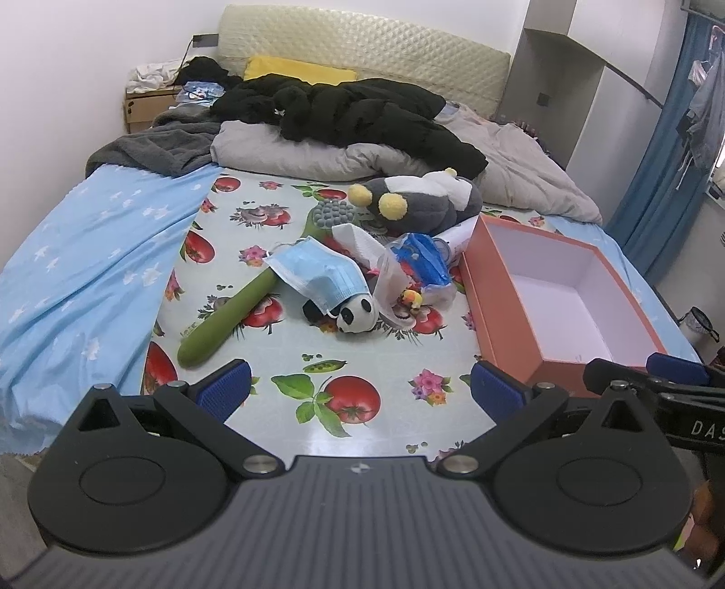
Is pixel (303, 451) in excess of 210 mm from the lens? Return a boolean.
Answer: True
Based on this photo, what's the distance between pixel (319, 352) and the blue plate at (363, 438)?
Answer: Blue plate not visible.
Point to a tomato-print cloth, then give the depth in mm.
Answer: (345, 403), 394 mm
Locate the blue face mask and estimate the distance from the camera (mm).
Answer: (317, 277), 458 mm
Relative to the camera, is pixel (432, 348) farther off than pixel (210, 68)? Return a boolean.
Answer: False
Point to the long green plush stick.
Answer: (236, 313)
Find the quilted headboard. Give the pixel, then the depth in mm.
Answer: (363, 50), 1686 mm
